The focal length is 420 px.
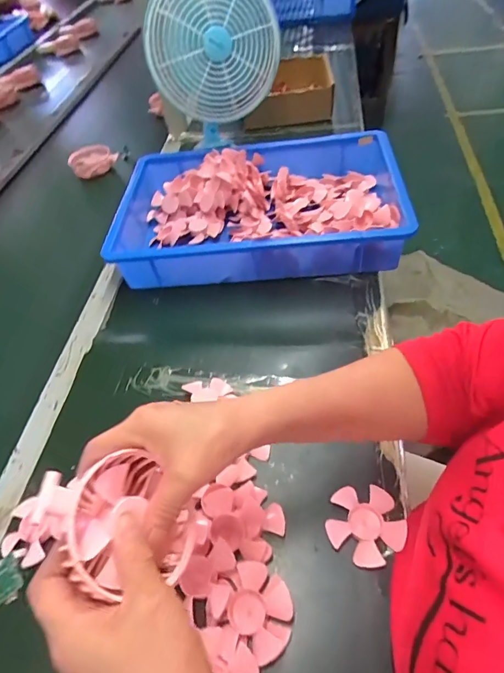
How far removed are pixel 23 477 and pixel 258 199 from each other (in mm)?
506

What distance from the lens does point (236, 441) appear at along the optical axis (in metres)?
0.28

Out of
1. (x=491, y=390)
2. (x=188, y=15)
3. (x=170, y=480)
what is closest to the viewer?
(x=170, y=480)

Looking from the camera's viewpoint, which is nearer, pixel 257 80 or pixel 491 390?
pixel 491 390

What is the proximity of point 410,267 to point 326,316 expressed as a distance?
74.4cm

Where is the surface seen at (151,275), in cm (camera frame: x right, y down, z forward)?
(-14.7, -8.9, 60.8)

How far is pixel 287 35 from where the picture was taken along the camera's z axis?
1105 mm

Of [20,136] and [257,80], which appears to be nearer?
[257,80]

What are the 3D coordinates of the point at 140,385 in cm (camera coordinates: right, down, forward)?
(-13.9, 6.1, 52.2)

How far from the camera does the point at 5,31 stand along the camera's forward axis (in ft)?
4.41

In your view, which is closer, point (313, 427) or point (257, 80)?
point (313, 427)

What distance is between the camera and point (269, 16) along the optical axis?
0.59m

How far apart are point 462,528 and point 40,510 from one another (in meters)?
0.25

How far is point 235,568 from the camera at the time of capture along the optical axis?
14.54 inches

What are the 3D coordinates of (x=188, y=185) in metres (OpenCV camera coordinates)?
(-0.106, -0.252, 0.697)

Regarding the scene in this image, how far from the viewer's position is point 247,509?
1.268 feet

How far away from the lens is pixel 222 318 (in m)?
0.58

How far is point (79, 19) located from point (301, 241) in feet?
4.49

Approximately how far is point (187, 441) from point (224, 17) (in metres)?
0.58

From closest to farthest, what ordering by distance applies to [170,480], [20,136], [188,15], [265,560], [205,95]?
[170,480] → [265,560] → [188,15] → [205,95] → [20,136]

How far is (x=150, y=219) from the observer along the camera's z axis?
2.350 feet

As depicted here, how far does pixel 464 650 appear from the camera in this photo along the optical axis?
0.712 feet

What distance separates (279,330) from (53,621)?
39.2 cm
